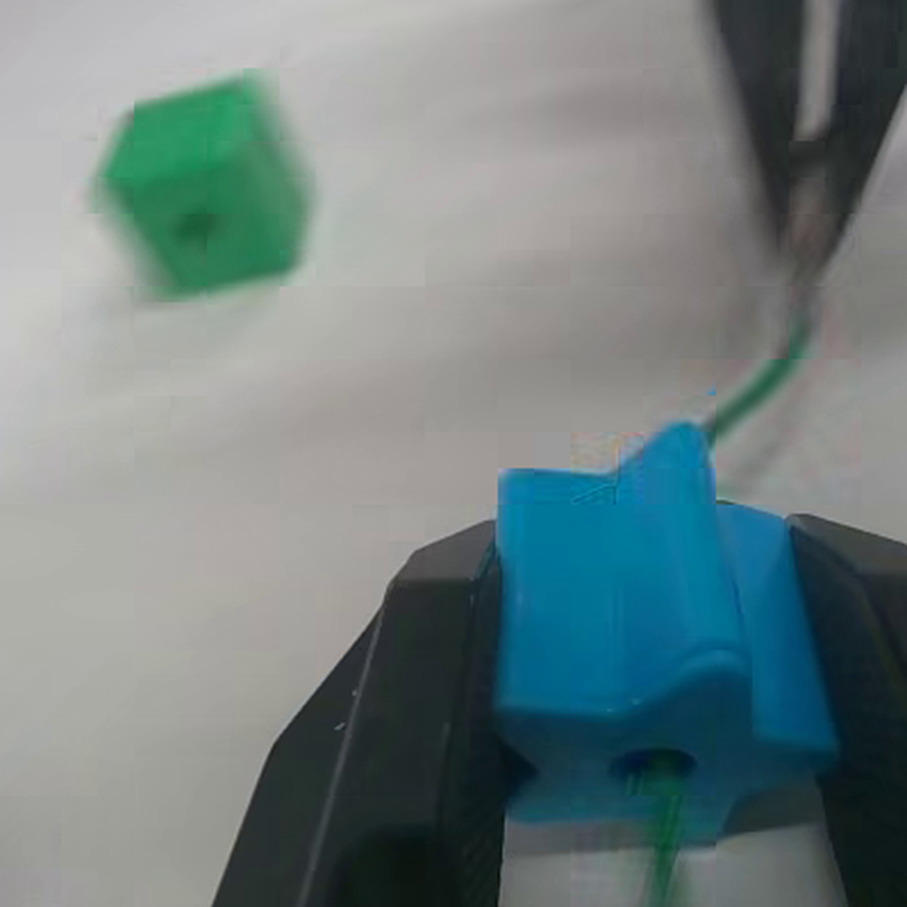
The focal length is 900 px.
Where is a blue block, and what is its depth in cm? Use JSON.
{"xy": [639, 628], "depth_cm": 7.6}
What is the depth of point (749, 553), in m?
0.087
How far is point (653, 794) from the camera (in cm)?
8.1
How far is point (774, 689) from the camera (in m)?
0.078
